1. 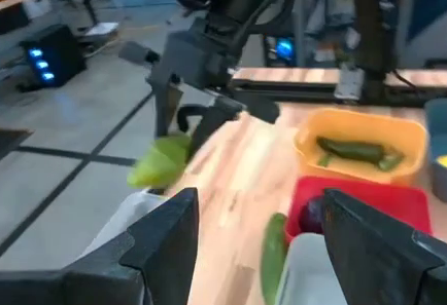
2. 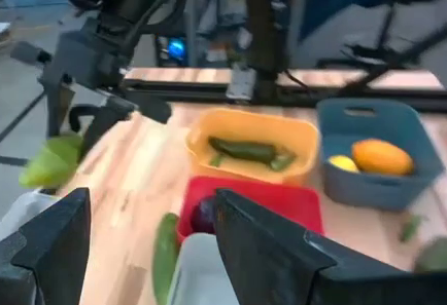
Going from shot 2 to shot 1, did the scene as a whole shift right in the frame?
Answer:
yes
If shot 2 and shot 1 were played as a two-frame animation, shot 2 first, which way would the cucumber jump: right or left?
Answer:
right
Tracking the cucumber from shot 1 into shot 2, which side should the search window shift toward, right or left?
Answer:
left
